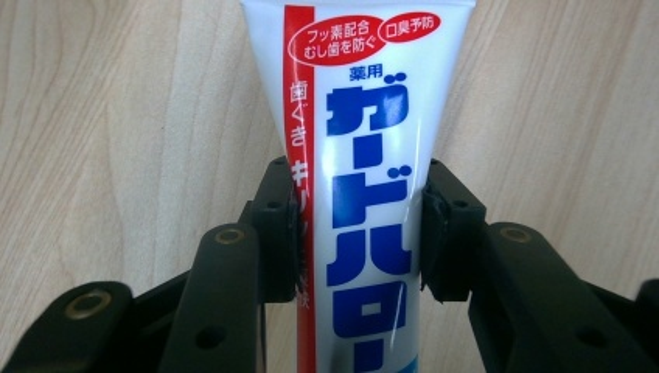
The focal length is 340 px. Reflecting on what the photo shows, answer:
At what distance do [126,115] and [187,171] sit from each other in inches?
1.21

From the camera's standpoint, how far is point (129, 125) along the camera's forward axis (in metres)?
0.12

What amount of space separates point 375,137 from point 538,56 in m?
0.09

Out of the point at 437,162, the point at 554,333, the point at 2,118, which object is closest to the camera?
the point at 554,333

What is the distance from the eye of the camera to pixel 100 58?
12.4 centimetres

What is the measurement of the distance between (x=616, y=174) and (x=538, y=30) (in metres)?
0.06

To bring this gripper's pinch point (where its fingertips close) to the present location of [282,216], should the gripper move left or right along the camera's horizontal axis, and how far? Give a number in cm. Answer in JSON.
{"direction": "left", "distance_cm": 2.1}

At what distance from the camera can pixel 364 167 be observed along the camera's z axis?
0.269 feet

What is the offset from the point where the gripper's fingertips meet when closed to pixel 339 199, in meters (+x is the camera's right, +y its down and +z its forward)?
(-0.007, 0.001, -0.028)

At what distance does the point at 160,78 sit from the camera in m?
0.12

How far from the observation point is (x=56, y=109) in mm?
124

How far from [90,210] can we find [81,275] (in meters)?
0.02

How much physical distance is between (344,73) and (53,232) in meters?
0.12

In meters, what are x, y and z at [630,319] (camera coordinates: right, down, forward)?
(0.054, 0.024, 0.060)

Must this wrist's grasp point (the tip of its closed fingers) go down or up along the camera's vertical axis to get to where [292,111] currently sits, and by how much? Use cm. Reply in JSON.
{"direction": "up", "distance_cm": 2.0}

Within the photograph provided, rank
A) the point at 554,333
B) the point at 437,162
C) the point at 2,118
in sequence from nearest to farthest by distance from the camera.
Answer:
the point at 554,333, the point at 437,162, the point at 2,118

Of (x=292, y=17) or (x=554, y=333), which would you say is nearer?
(x=554, y=333)

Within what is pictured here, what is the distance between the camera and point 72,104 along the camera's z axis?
124mm

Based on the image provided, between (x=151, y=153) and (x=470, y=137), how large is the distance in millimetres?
118

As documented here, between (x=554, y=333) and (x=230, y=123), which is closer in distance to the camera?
(x=554, y=333)

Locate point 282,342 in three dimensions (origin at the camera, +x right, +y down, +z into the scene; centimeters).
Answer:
(-1.8, 5.7, 12.4)

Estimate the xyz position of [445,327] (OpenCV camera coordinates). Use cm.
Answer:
(4.3, 5.2, 12.5)

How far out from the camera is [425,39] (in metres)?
0.08

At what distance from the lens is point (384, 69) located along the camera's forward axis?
0.253 ft

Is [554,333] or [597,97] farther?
[597,97]

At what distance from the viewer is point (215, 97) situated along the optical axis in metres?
0.12

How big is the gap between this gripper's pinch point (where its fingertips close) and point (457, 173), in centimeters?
4.0
